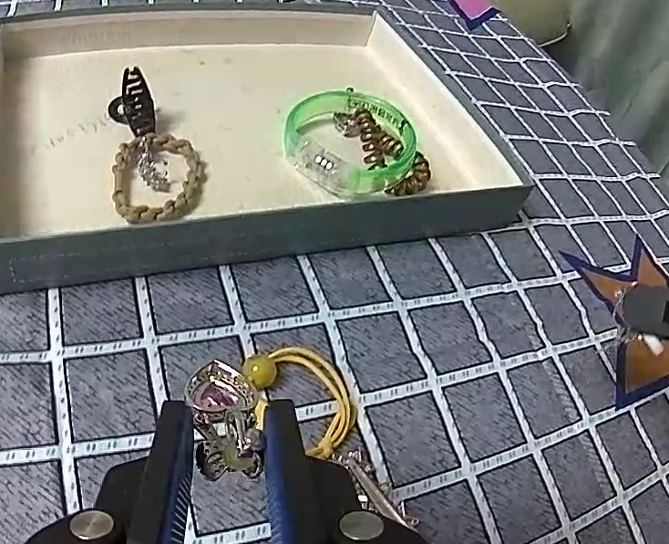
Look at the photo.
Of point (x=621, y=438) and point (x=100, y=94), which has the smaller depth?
Point (x=621, y=438)
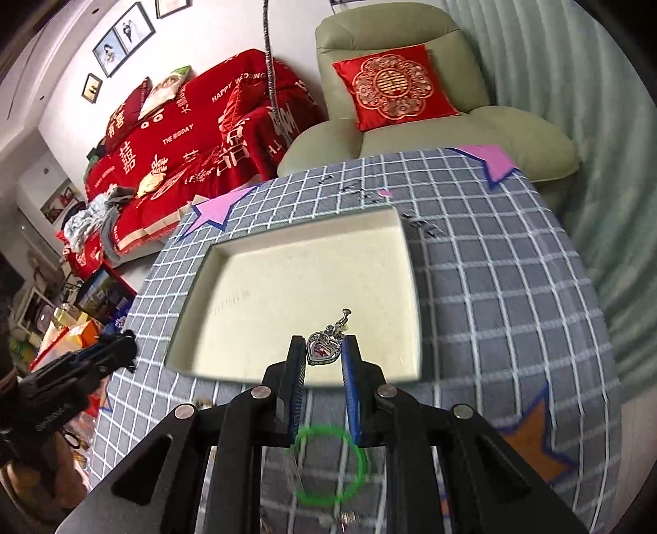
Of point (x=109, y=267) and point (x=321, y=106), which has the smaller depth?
Point (x=109, y=267)
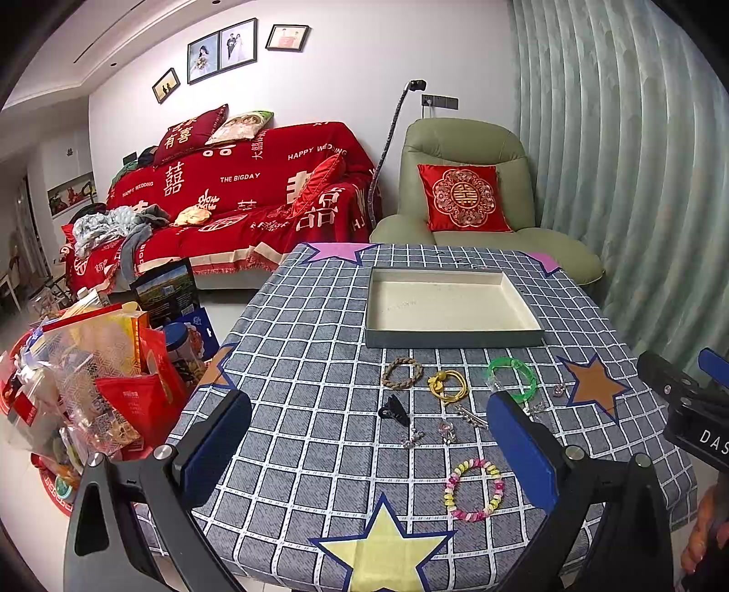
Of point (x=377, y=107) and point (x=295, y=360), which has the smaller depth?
Point (x=295, y=360)
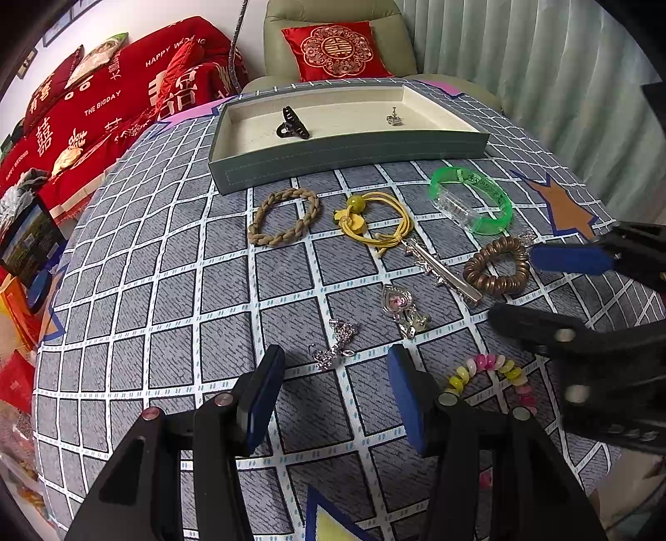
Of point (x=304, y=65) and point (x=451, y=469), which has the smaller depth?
Point (x=451, y=469)
